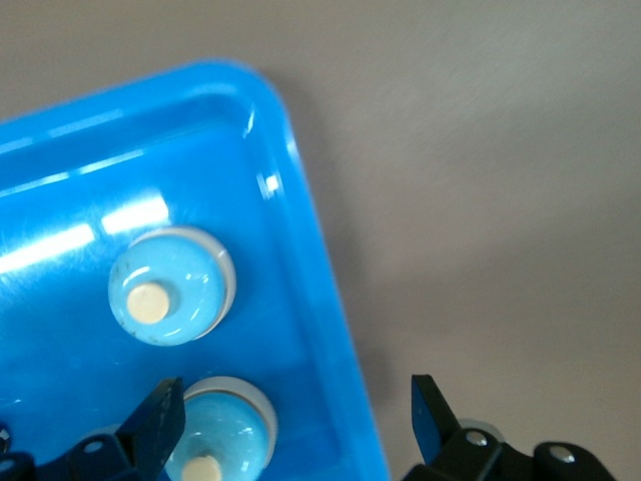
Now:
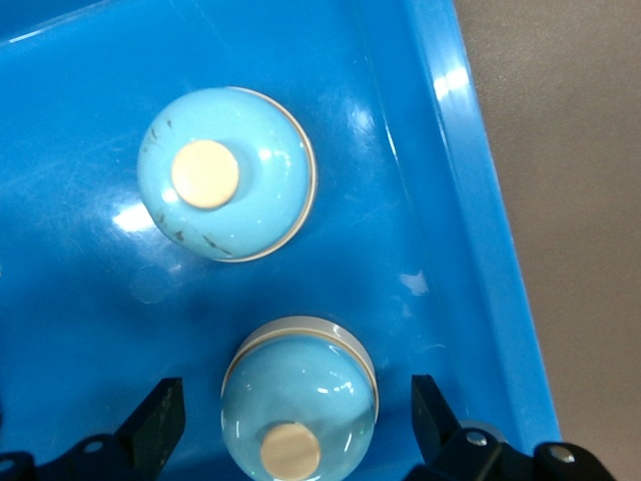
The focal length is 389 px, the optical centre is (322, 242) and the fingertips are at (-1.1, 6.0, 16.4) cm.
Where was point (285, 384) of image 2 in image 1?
[203, 428]
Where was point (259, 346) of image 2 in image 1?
[192, 398]
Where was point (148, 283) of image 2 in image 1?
[118, 350]
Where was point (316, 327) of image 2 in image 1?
[231, 386]
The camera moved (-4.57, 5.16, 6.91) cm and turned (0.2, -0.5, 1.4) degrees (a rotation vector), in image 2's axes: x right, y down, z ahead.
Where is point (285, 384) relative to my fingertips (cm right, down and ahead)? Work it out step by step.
Match in image 1: (203, 428)
Lens distortion: small
With the camera's turn undone = (203, 428) rotated by (-0.2, 0.5, -1.4) degrees = (211, 432)
Parallax in x = 211 - 285 = -74 px
Pixels from centre = 211 - 322 = -111 px
Depth = (focal length * move right - pixels from centre * move ahead) / parallax = (389 * (-4.57) - (-111) * 6.91) / (-74) = (-1777.73 - (-767.01)) / (-74) = -1010.72 / (-74) = 13.7 cm
Right of the camera = (x - centre x) * depth / focal length = (285 - 322) * 13.7 / 389 = -1.3 cm
Down from the camera = (y - centre y) * depth / focal length = (384 - 242) * 13.7 / 389 = 5.0 cm
Offset = (right, down, depth) - fingertips = (-1.3, 5.0, 13.7) - (-1.1, 6.0, 16.4) = (-0.2, -1.0, -2.7) cm
Would closing now pinch that exact spot? maybe
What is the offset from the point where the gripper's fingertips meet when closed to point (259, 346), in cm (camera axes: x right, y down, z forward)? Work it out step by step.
Match in image 1: (192, 398)
Lens distortion: small
With the camera's turn undone = (192, 398) rotated by (-0.2, 0.5, -1.4) degrees = (199, 402)
Parallax in x = 199 - 259 = -60 px
Pixels from centre = 199 - 322 = -123 px
Depth = (focal length * move right - pixels from centre * move ahead) / parallax = (389 * (-4.57) - (-123) * 6.91) / (-60) = (-1777.73 - (-849.93)) / (-60) = -927.8 / (-60) = 15.5 cm
Right of the camera = (x - centre x) * depth / focal length = (259 - 322) * 15.5 / 389 = -2.5 cm
Down from the camera = (y - centre y) * depth / focal length = (346 - 242) * 15.5 / 389 = 4.1 cm
Offset = (right, down, depth) - fingertips = (-2.5, 4.1, 15.5) - (-1.1, 6.0, 16.4) = (-1.4, -1.9, -0.9) cm
Would closing now pinch that exact spot? no
